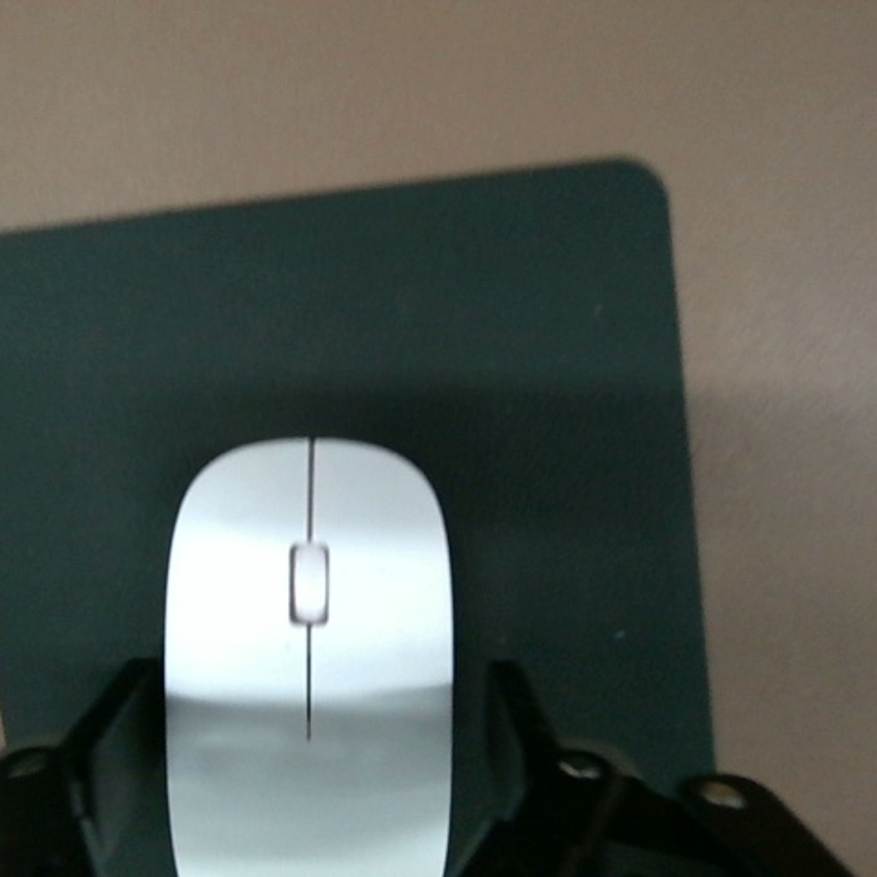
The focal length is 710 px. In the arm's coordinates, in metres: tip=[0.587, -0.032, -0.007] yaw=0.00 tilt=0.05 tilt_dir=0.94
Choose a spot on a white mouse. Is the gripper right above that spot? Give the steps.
White mouse: pixel (309, 550)
Spot straight below the gripper: (323, 714)
Gap right in the picture: about -0.001 m
Gap up in the picture: about 0.041 m
Picture right, in the arm's axes = (cos(yaw), sin(yaw)) = (cos(0.00), sin(0.00)) = (1.000, 0.000)
Picture up, in the arm's axes = (-sin(yaw), cos(yaw)) = (0.000, 1.000)
Move = gap right * picture right + gap up * picture up = -0.001 * (1.000, 0.000) + 0.041 * (0.000, 1.000) = (-0.001, 0.041) m
Target = tip + move = (0.587, -0.032) + (-0.001, 0.041) = (0.586, 0.009) m
Distance to move = sqrt((-0.001)^2 + 0.041^2) = 0.041 m
Lined up (within 0.02 m)? 0.041 >= 0.02, so no
